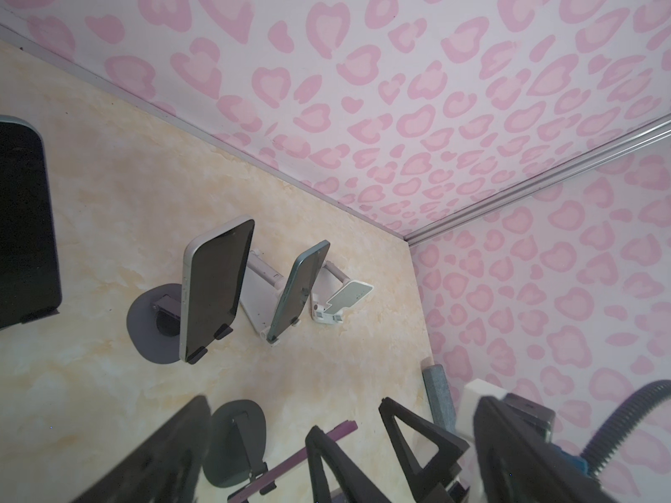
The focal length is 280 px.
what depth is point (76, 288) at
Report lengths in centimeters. Maybe 28.5 centimeters.
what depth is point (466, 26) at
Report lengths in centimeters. Maybe 38.4 centimeters.
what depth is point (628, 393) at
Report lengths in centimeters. Maybe 55.7 centimeters.
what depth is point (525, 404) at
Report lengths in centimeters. Maybe 16.3 centimeters.
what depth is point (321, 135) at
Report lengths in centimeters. Maybe 52.2 centimeters.
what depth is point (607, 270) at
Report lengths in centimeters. Maybe 60.9 centimeters.
